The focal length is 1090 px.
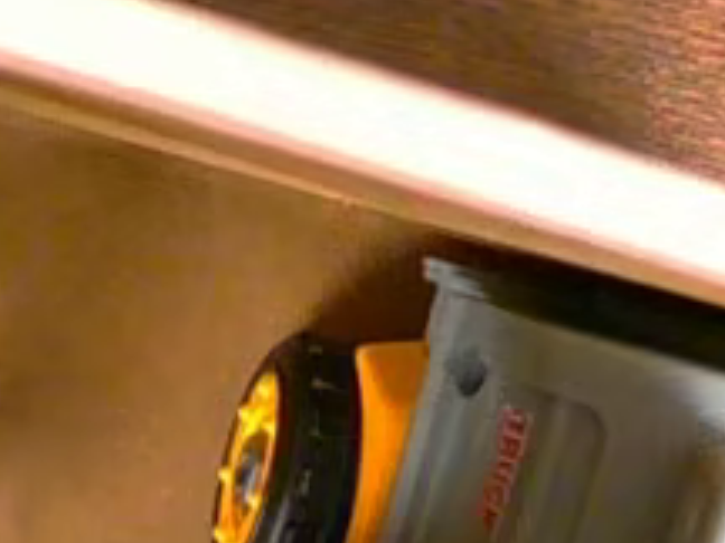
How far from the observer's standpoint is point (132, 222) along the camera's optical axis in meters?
0.131

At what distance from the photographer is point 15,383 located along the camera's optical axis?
5.23 inches

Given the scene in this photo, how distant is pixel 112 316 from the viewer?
134 millimetres

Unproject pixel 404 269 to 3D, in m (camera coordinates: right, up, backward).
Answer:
(0.004, 0.000, -0.133)

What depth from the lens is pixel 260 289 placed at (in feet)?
0.443

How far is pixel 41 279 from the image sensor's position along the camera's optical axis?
0.131 m

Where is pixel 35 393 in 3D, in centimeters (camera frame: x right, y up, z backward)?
(-4.2, -1.5, -13.4)

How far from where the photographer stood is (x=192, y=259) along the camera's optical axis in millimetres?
134

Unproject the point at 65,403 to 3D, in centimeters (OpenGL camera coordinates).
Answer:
(-3.8, -1.7, -13.5)

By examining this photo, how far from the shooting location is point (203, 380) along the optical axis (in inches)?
5.39

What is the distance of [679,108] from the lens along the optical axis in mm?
151

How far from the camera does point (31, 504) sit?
0.444 ft
